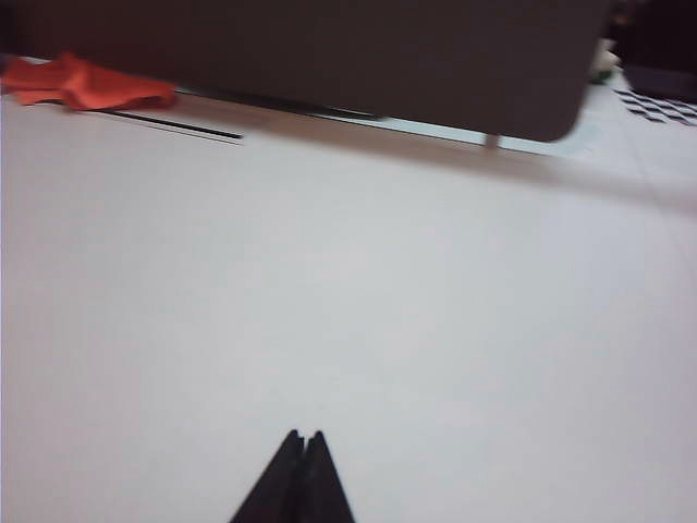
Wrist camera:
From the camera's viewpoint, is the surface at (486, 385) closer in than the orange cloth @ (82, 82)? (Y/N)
Y
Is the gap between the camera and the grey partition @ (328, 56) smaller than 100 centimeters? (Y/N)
Y
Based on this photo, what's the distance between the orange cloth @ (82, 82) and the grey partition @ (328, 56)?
About 353 millimeters apart.
